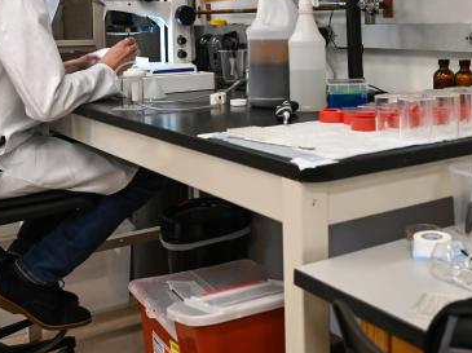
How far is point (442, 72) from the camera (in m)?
1.744
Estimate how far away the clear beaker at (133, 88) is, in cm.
183.0
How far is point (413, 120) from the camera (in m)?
1.319
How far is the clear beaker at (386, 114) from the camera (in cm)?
135.6
